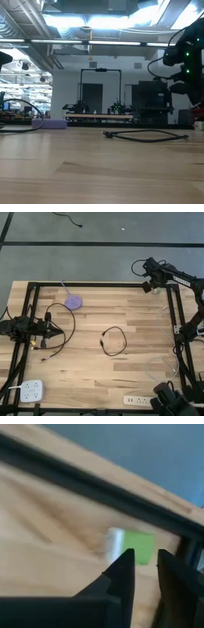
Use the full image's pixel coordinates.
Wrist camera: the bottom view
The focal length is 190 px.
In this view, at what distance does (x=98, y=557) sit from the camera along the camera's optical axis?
0.198 m

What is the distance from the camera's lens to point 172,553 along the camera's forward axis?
0.218 metres

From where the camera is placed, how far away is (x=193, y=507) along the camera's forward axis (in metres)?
0.216

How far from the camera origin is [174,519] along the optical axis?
19.4 centimetres

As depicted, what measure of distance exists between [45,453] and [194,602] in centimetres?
16.1

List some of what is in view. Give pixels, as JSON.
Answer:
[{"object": "green USB block", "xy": [137, 547]}]

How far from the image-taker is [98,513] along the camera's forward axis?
19.6 cm

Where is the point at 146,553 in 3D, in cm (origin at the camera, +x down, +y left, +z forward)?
(3.0, -4.9, 20.7)

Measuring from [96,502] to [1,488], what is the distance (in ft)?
0.270

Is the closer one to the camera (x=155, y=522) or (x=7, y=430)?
(x=7, y=430)

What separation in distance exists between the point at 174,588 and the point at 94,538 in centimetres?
12.6

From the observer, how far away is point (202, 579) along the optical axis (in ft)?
0.215

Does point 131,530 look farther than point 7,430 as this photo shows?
Yes

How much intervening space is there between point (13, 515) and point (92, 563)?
0.084 m

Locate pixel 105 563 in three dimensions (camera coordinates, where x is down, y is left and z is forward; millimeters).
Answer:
(39, -4, 201)

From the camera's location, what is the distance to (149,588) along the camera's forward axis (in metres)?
0.217

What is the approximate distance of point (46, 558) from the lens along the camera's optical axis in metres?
0.187
